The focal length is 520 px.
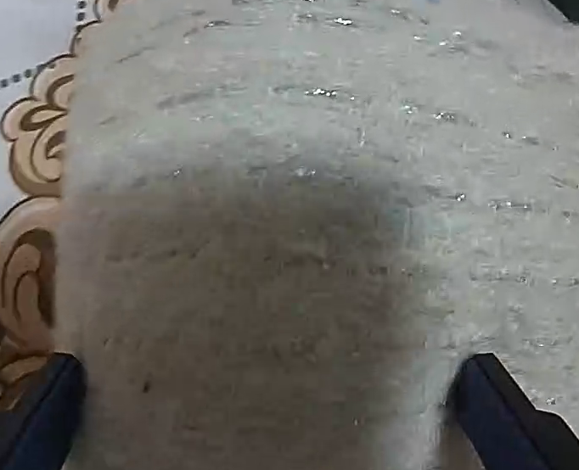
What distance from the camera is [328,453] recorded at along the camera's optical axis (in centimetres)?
10.4

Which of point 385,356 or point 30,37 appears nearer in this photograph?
point 385,356

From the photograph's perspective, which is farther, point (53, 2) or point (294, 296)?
point (53, 2)

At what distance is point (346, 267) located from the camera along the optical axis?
110 mm

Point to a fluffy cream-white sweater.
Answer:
(349, 190)

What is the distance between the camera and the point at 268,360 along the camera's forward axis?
105 millimetres

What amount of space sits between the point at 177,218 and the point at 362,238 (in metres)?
0.040

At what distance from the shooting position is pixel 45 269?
14.6 cm

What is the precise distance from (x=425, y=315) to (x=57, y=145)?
0.125m

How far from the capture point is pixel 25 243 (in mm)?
145

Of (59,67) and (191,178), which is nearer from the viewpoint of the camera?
(191,178)

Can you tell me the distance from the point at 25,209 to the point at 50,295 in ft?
0.093

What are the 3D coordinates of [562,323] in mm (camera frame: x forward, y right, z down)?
(126, 75, 25)

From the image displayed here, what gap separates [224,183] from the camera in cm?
10.8

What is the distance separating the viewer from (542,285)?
0.410ft

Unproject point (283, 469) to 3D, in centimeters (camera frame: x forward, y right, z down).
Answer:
(10.1, -0.1, 5.0)

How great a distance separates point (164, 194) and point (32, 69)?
9.1 centimetres

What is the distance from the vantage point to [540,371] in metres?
0.121
